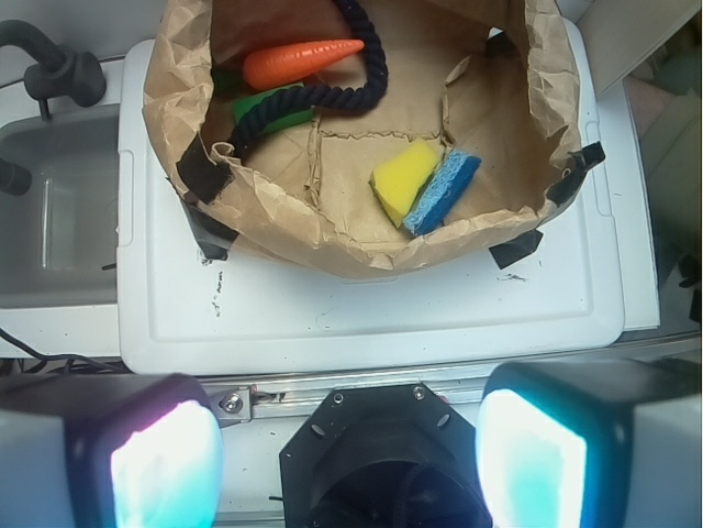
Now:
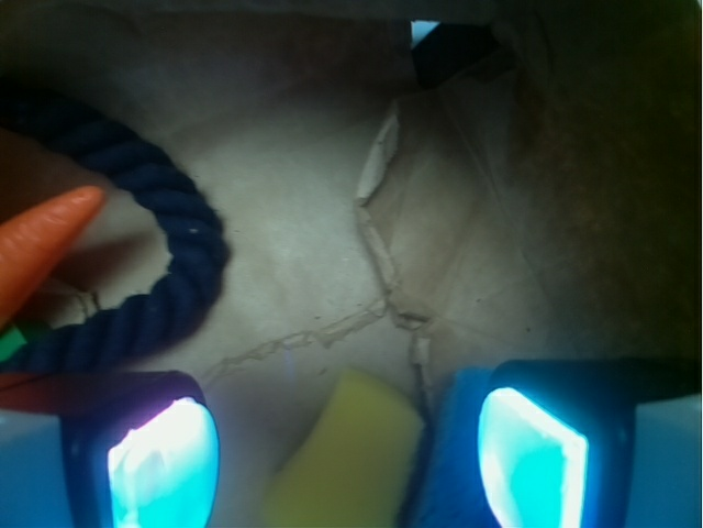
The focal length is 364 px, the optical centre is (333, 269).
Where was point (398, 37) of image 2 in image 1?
[483, 33]
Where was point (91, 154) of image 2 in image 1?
[360, 31]
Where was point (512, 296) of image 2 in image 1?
[491, 150]
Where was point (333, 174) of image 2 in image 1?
[437, 78]
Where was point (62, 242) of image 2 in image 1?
[342, 55]
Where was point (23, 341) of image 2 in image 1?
[302, 88]
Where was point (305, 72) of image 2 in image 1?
[442, 34]
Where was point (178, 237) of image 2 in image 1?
[374, 73]
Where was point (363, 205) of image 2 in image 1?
[446, 85]
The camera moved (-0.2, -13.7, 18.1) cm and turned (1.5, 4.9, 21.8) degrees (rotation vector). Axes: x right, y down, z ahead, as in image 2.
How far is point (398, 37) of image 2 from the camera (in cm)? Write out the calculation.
Match in image 1: (483, 33)
Lens distortion: too large to triangulate
Depth by eye ~ 12.2 cm
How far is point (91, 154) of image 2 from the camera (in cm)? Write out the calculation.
Match in image 1: (360, 31)
Lens distortion: too large to triangulate
Depth by eye ~ 10.1 cm
